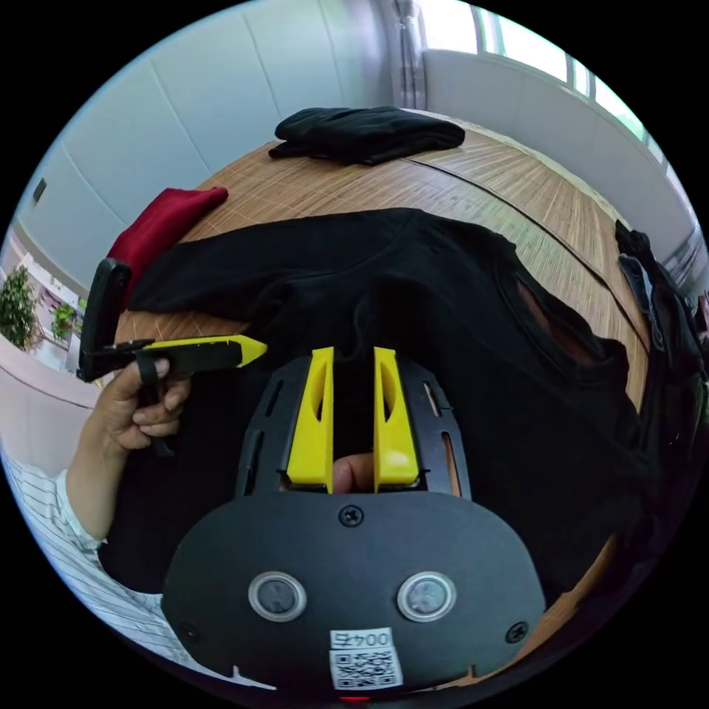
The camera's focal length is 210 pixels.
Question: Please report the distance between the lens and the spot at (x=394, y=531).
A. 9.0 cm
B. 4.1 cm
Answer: B

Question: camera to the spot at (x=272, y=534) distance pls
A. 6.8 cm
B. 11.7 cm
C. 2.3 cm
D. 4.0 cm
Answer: D

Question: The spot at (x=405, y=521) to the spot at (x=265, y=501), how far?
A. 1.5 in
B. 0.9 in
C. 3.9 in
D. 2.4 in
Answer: A

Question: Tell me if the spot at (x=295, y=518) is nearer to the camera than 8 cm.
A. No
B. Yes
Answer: B

